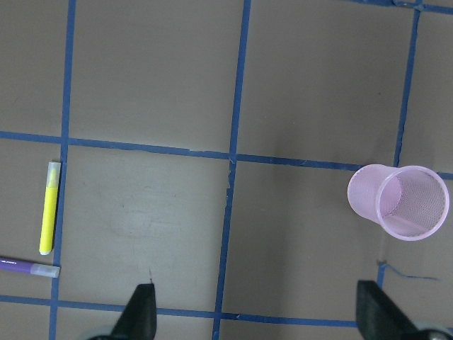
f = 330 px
- Please estimate the fingertips' distance from the pen @ x=51, y=196. Use m. Reply in plain English.
- About 0.40m straight-line.
